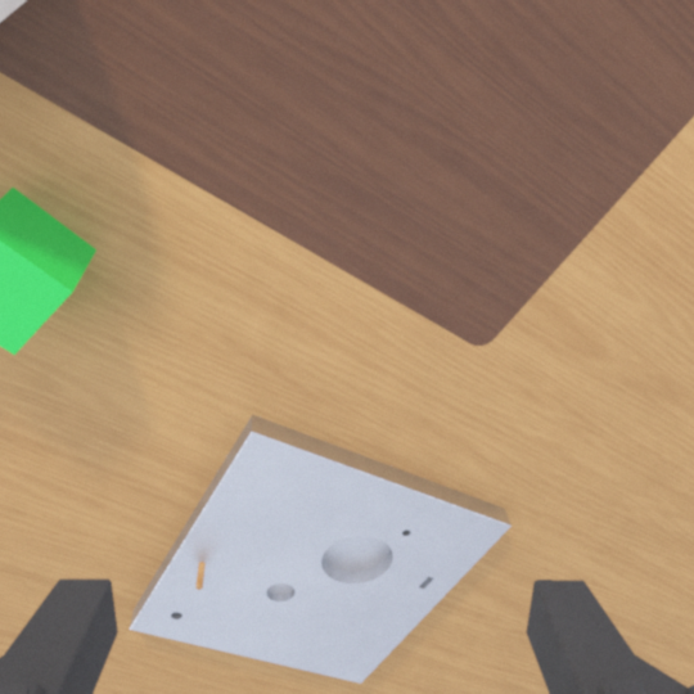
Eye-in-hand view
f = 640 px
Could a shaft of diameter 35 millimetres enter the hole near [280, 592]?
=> No.
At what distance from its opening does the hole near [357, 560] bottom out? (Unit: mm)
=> Around 10 millimetres.
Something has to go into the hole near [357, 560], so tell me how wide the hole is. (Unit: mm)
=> Around 46 millimetres.
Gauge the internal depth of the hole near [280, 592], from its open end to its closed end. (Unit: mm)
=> Around 5 millimetres.
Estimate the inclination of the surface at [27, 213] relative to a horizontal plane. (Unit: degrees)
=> Around 90°.
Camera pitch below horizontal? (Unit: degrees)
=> Around 57°.
